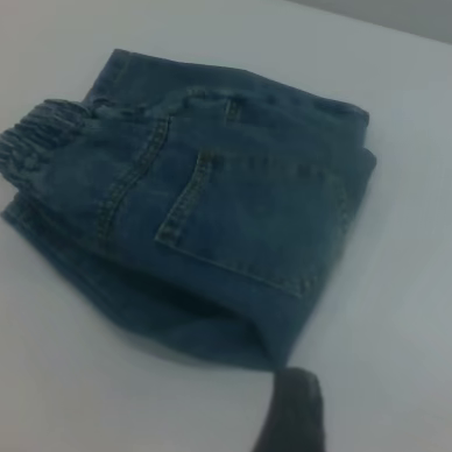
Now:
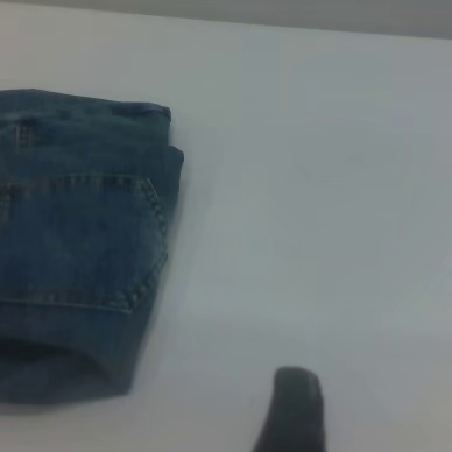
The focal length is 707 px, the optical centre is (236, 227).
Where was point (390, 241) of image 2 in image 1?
out of view
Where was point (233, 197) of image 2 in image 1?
[415, 213]
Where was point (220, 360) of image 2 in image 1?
[374, 365]
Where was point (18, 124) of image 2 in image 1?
[229, 99]
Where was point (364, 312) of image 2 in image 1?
out of view
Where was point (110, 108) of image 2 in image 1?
[314, 102]
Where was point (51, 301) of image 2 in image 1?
[233, 267]
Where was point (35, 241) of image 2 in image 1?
[228, 210]
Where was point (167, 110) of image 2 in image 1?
[366, 114]
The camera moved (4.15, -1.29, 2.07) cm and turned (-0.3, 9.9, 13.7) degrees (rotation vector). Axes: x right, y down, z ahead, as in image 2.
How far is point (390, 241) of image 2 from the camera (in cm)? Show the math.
Same point in image 1: out of view, so can't triangulate
Depth by eye ≈ 56.3 cm
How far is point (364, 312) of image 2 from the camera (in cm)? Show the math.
Same point in image 1: out of view, so can't triangulate
Depth by eye ≈ 51.9 cm
